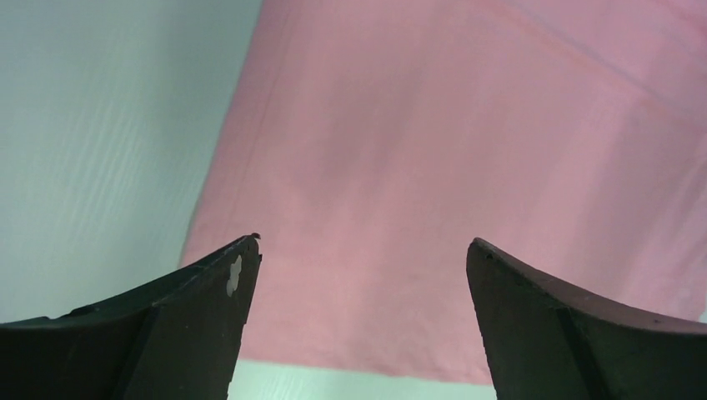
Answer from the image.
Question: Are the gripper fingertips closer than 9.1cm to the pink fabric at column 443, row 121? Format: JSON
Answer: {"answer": false}

